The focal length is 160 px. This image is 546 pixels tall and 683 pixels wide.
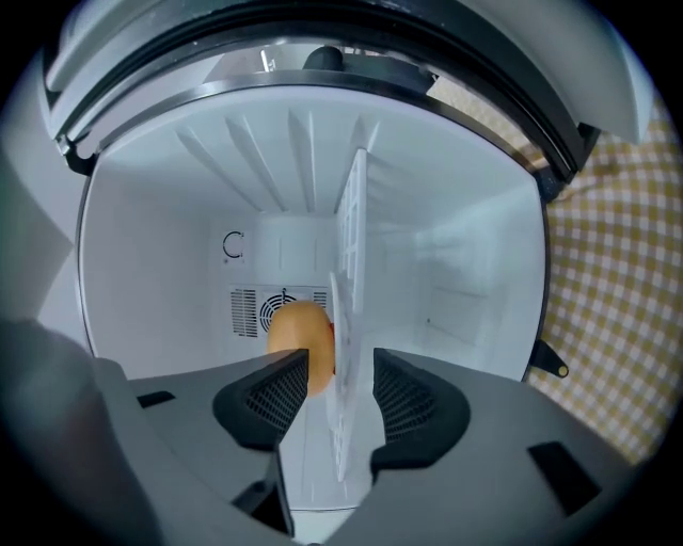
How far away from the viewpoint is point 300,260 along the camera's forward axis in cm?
26.8

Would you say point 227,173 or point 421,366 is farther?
point 227,173

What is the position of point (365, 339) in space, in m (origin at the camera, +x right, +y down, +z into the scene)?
(0.045, 0.128, 0.282)

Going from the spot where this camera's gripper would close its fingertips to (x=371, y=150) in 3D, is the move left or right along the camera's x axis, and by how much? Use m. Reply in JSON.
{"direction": "right", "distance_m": 0.030}

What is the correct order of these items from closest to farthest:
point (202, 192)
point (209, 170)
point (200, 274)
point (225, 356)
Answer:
1. point (209, 170)
2. point (202, 192)
3. point (200, 274)
4. point (225, 356)

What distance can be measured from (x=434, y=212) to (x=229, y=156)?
25.1 cm

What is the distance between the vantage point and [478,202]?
150 mm

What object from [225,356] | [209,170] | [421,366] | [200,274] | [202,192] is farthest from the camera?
[225,356]

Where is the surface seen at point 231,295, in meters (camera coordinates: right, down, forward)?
(-0.197, 0.045, 0.254)

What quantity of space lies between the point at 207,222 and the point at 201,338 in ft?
0.65

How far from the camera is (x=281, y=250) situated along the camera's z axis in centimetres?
26.3

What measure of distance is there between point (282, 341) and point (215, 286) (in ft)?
0.70

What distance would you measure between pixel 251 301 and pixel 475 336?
344 millimetres

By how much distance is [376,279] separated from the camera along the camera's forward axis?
28.0 cm

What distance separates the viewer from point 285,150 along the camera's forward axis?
0.10m

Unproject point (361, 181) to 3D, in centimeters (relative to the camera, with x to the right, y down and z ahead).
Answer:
(1.4, -6.2, 10.4)

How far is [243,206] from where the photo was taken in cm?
20.7

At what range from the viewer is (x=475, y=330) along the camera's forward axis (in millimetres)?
164

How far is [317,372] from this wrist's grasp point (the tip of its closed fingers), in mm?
41

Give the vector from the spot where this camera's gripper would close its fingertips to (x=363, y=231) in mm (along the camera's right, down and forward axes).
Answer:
(23, -81, 9)

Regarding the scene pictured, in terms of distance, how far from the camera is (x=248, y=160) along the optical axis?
10.9 cm

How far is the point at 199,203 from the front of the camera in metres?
0.17

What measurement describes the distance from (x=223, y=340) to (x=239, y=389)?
0.29 m

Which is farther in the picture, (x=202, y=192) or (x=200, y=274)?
(x=200, y=274)

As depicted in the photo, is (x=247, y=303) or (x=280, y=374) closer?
(x=280, y=374)

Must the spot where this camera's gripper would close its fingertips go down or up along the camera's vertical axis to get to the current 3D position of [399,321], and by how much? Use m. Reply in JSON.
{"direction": "down", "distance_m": 0.044}

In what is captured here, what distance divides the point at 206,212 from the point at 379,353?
0.31 meters
